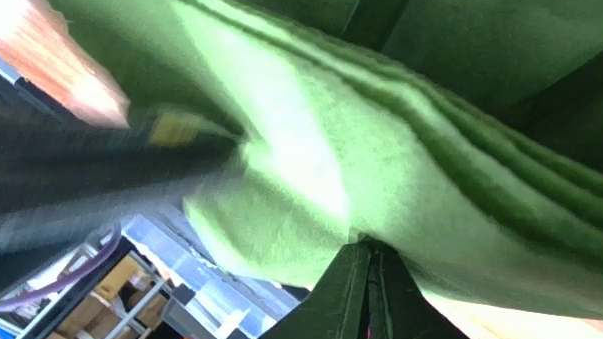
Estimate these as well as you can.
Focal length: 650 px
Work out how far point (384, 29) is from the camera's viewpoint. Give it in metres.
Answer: 0.111
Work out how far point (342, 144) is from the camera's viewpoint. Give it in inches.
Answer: 4.9
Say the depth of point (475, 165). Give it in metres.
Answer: 0.107
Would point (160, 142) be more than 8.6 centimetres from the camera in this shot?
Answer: yes
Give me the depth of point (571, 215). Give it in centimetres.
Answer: 10.2
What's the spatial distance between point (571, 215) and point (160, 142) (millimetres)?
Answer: 72
